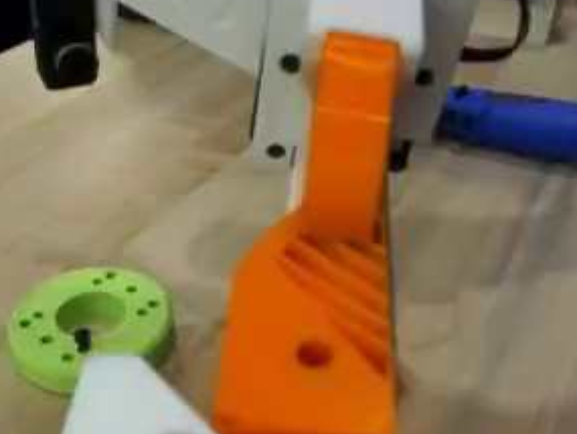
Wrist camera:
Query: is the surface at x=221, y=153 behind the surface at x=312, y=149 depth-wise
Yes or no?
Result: Yes
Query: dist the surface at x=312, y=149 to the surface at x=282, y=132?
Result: 93mm
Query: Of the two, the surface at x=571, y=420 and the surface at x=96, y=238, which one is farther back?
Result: The surface at x=96, y=238
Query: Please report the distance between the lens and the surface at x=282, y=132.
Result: 287mm
